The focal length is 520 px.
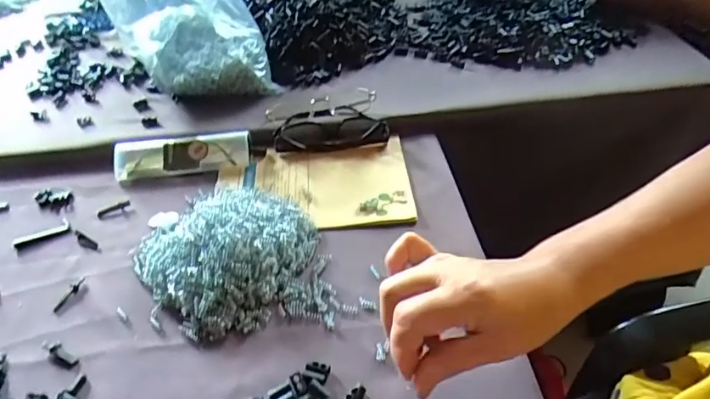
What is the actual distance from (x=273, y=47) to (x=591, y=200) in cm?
48.3

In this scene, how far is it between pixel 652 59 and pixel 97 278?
2.400 feet

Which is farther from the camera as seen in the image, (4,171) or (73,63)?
(73,63)

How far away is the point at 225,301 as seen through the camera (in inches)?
17.18

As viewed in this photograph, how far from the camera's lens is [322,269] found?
0.474 m

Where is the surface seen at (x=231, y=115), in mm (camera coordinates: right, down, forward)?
(-162, -109, 675)

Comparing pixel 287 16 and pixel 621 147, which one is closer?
pixel 621 147

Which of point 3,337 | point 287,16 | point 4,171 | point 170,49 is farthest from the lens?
point 287,16

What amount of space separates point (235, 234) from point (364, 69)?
0.360 meters

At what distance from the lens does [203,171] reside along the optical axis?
1.964 ft

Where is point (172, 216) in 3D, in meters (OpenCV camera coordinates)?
(-0.192, 0.017, 0.540)

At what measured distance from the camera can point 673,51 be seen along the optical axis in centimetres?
71.5

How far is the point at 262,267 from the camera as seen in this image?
452 mm

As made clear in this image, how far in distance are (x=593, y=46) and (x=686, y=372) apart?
0.445 metres

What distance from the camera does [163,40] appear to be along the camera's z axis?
0.690 meters

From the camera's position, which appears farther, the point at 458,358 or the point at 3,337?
the point at 3,337

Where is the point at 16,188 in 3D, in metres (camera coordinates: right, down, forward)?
(-0.393, -0.013, 0.591)

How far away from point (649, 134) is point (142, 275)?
0.615m

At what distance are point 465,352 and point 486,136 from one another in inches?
13.35

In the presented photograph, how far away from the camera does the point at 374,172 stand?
0.574 metres

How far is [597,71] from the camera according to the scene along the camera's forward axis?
0.702 meters

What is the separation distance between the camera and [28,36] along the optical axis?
88.2 centimetres

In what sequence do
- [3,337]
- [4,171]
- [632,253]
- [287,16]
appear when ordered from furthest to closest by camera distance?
[287,16]
[4,171]
[3,337]
[632,253]
